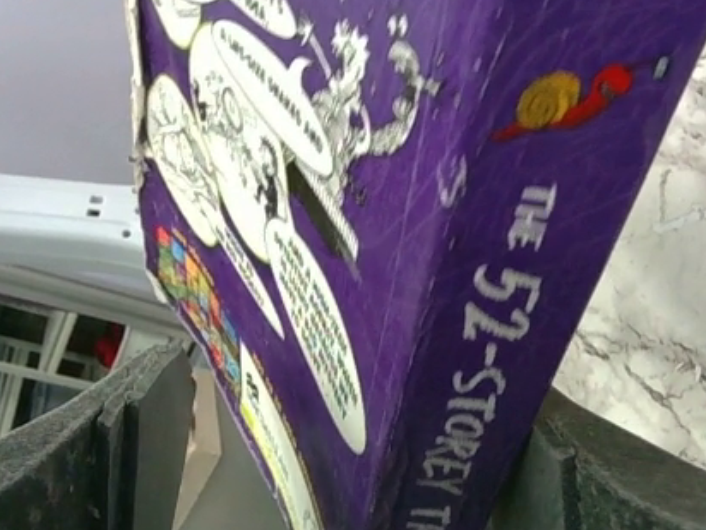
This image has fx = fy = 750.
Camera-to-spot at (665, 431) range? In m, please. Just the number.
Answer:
0.309
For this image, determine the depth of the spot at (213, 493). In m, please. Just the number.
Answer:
0.777
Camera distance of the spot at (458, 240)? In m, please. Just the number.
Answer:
0.083
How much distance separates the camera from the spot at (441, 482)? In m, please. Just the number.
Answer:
0.108
